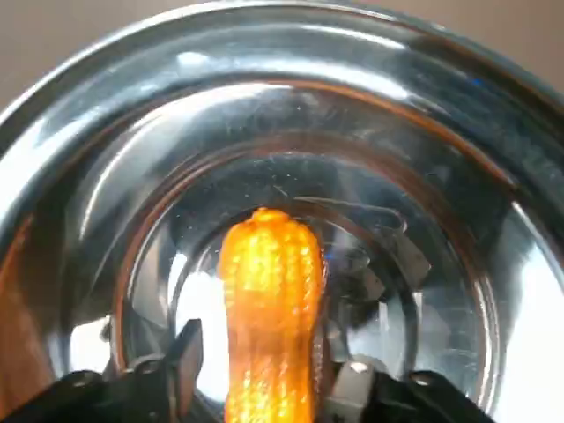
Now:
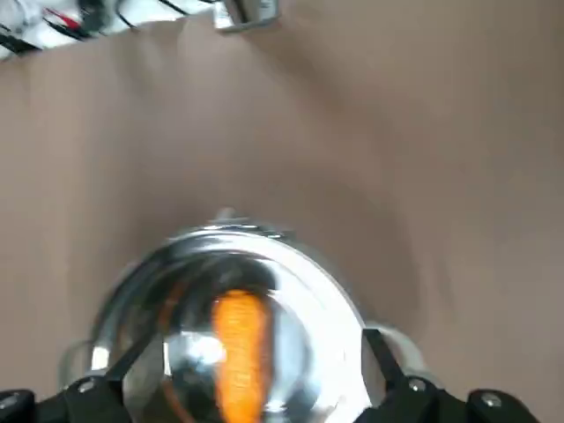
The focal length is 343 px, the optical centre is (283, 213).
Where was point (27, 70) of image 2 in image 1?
out of view
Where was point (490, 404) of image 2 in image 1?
on the gripper
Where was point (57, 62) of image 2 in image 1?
out of view
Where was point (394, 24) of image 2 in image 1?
out of view
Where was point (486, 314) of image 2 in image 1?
out of view
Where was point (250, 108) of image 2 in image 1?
out of view
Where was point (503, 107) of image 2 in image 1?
out of view
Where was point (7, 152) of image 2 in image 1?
out of view
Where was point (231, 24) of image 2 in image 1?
out of view
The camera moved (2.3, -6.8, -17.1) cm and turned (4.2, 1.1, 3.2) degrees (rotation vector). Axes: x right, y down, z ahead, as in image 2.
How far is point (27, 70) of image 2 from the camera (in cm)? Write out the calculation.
Same point in image 1: out of view, so can't triangulate
Depth ≈ 50.8 cm
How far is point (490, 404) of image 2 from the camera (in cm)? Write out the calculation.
Same point in image 1: it moves with the camera, so can't triangulate
Depth ≈ 8.8 cm
